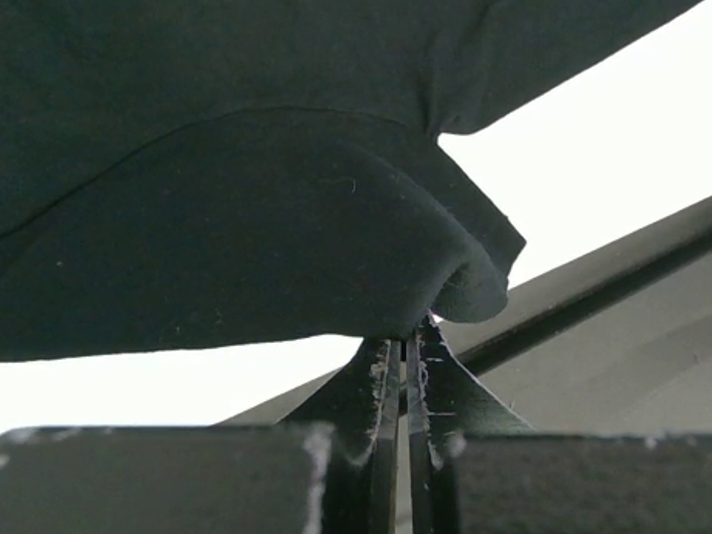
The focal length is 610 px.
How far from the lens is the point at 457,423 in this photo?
7.9 centimetres

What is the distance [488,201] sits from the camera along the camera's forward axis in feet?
0.976

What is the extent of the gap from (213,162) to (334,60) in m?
0.070

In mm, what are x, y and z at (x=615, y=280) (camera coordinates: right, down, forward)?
(151, 7, 340)

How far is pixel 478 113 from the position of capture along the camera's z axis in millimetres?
293

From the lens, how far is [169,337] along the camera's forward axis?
0.260 meters

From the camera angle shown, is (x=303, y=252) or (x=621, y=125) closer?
(x=303, y=252)

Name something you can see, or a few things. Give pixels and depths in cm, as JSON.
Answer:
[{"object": "cloth", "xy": [223, 155], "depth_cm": 25.9}]

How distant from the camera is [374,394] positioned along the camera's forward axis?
0.304 feet

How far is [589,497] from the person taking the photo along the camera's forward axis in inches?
1.25

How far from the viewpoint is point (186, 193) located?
25.5 cm

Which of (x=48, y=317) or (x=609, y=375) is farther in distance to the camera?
(x=609, y=375)

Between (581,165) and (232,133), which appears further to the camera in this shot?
(581,165)

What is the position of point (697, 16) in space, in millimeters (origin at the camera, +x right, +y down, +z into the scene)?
(200, -147, 332)

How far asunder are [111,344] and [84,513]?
9.41 inches

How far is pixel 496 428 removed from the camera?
0.078 meters

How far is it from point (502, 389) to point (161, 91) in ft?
0.716
